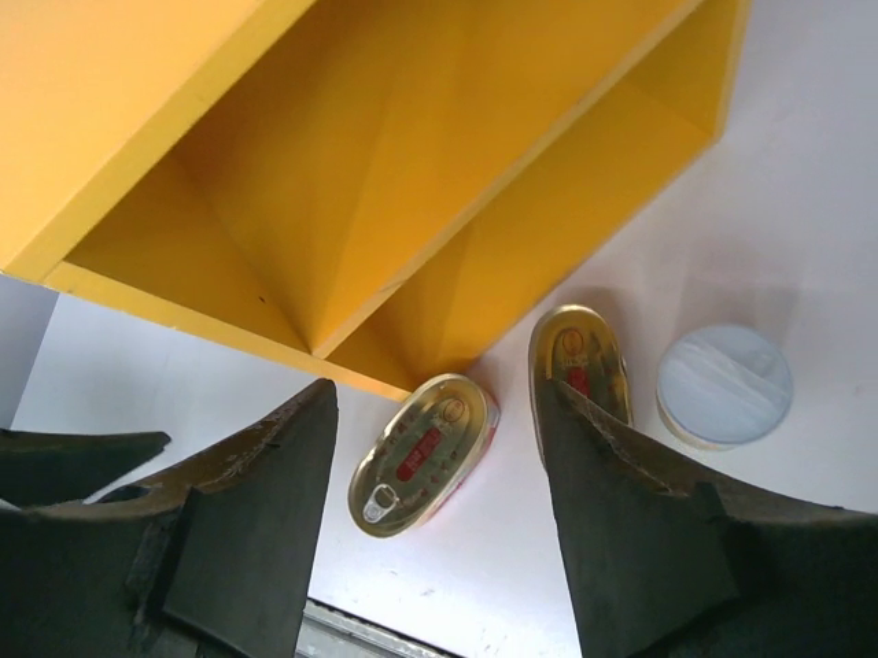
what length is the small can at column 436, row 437 14.6 centimetres
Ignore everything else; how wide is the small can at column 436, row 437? 7.6 centimetres
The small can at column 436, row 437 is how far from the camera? 42.5 centimetres
